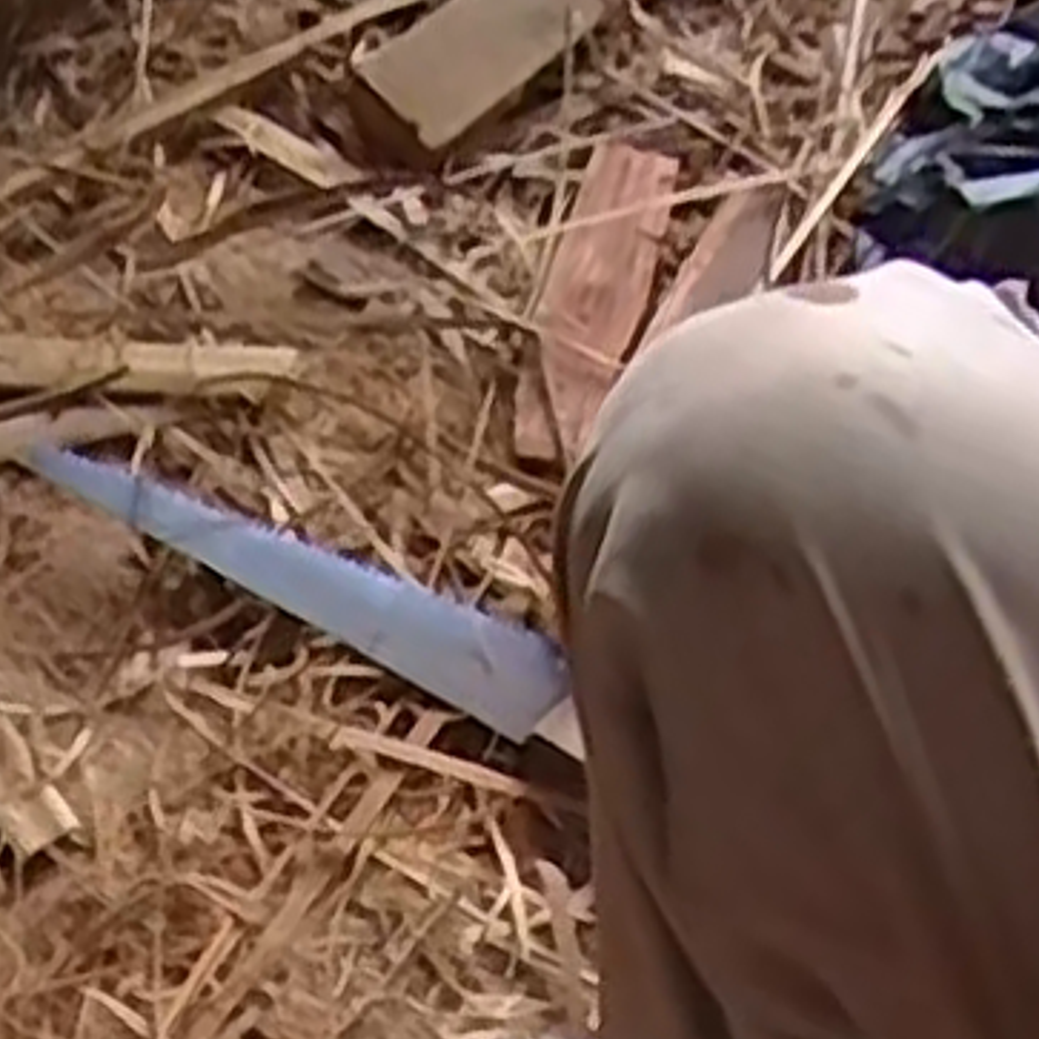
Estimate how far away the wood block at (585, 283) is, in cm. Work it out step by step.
Endpoints: (640, 149), (545, 464)
Physical span ≈ 17.4 cm
Span in the image = √((640 − 545)² + (464 − 149)²) = 329 px
Focal length ≈ 1690 px
Distance from the camera = focal length × physical span ÷ span in the image = 1690 × 17.4 ÷ 329 = 89.4 cm
